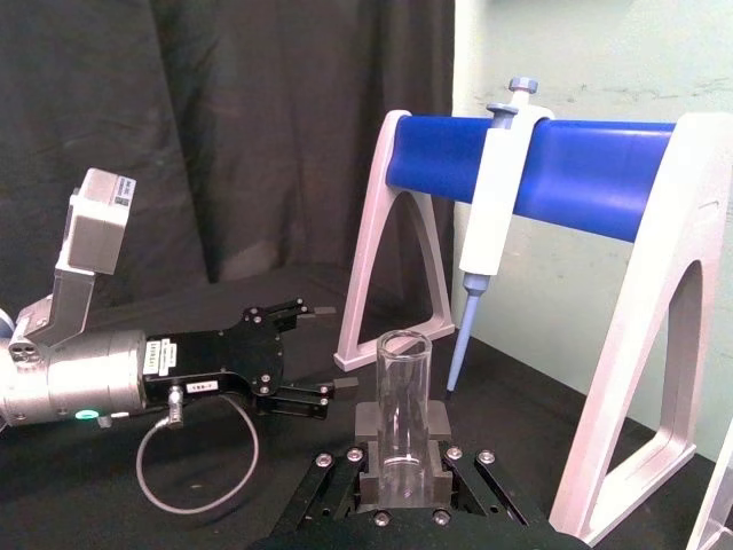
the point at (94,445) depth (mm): 410
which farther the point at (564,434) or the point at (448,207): point at (448,207)
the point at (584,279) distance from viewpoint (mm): 760
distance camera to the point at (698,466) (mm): 373
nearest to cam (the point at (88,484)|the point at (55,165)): point at (88,484)
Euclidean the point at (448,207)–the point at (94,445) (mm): 691
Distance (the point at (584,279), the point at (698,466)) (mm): 427
